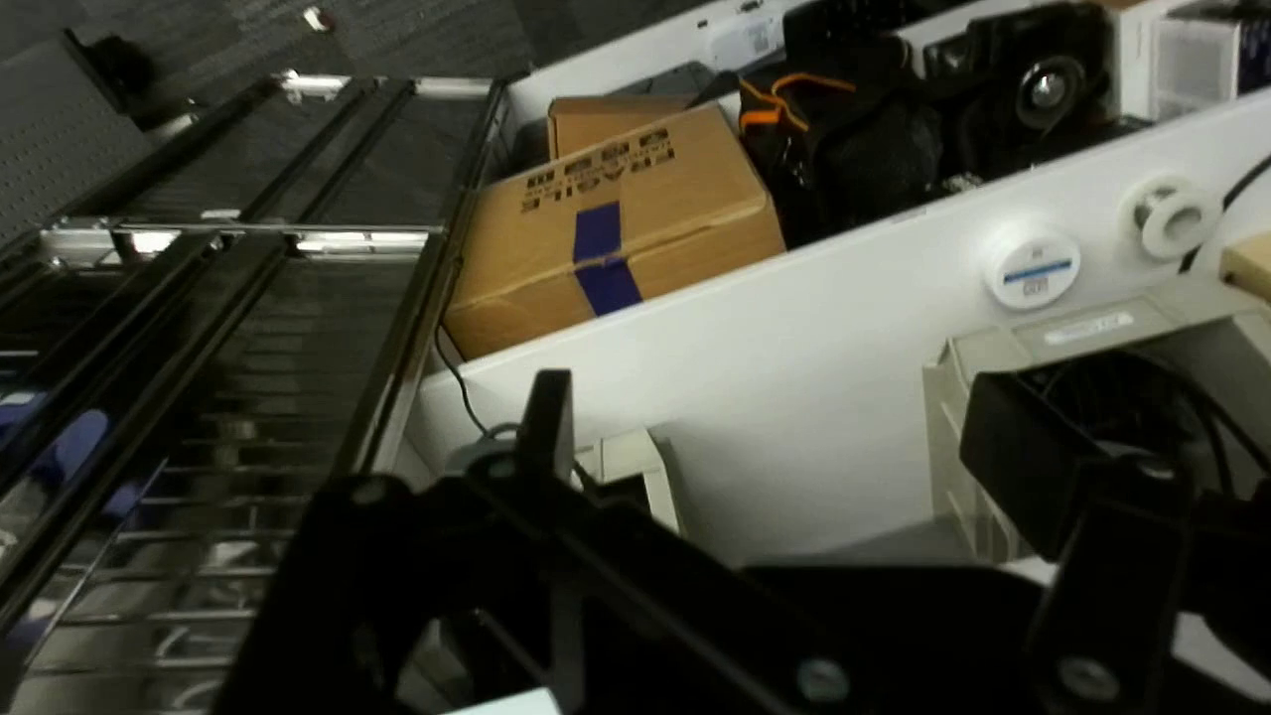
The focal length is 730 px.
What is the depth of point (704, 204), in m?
0.679
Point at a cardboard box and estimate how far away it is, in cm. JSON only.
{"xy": [637, 216], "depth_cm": 70.7}
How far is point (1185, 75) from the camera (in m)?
0.648
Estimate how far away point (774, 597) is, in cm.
7.7
